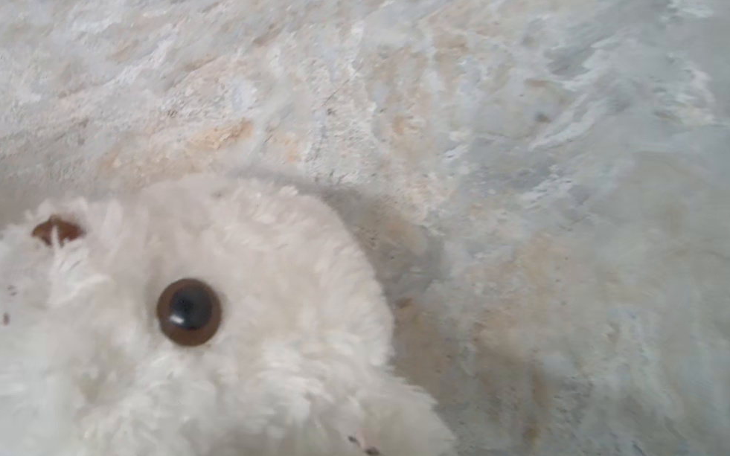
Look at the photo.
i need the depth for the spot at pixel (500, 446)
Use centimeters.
17.9
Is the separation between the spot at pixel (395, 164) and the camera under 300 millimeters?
Yes
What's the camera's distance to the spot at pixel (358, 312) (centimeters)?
12.5
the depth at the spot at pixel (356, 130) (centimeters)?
24.1
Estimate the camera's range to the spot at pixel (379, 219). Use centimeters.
22.0
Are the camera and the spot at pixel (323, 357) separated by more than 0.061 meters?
Yes
